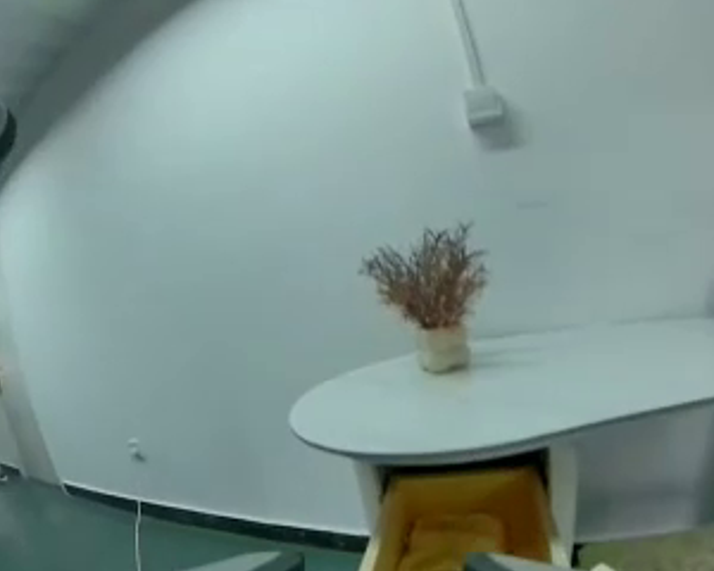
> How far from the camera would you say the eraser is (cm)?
not in this picture
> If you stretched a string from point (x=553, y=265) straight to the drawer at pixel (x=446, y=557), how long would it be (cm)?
73.0
